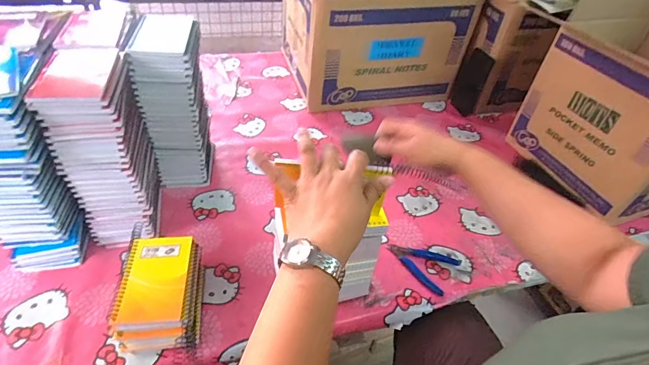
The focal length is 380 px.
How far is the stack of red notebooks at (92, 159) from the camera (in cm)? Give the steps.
Opposite edges: (65, 48), (126, 243)
Actual span parallel to the image plane ≈ 31.7 cm
Span in the image = √((126 − 65)² + (243 − 48)²) = 204 px
Distance from the camera = focal length × actual span ÷ span in the image = 380 × 31.7 ÷ 204 = 59.0 cm
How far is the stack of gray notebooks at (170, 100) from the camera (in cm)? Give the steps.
Opposite edges: (159, 14), (180, 186)
Actual span parallel to the image plane ≈ 31.3 cm
Span in the image = √((180 − 159)² + (186 − 14)²) = 173 px
Distance from the camera = focal length × actual span ÷ span in the image = 380 × 31.3 ÷ 173 = 68.8 cm
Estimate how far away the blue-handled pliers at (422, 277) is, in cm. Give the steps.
Opposite edges: (388, 246), (461, 263)
Actual span parallel to the image plane ≈ 13.2 cm
Span in the image = √((461 − 388)² + (263 − 246)²) = 75 px
Distance from the camera = focal length × actual span ÷ span in the image = 380 × 13.2 ÷ 75 = 66.9 cm
